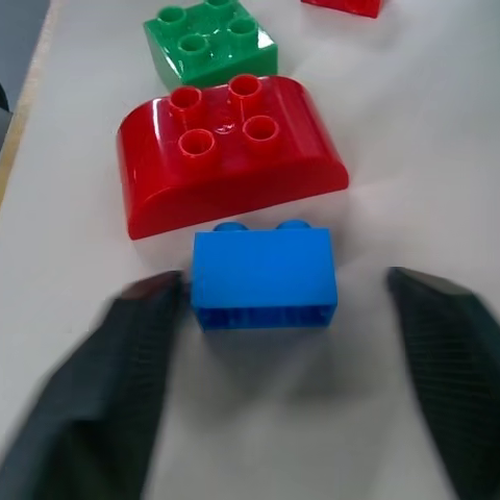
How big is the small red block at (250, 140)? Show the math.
Actual size ~ 5.6 cm
Edge pixels: (120, 172), (322, 123)
Size in the image = sqrt((322 - 120)**2 + (172 - 123)**2) = 208 px
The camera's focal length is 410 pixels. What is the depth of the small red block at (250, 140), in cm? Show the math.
Depth = focal length * actual size / size in the image = 410 * 5.6 / 208 = 11.0 cm
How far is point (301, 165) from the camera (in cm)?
10.7
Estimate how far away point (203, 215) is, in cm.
11.1
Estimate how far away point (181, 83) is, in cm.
11.9
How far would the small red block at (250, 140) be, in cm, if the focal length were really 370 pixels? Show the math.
Depth = focal length * actual size / size in the image = 370 * 5.6 / 208 = 10.0 cm
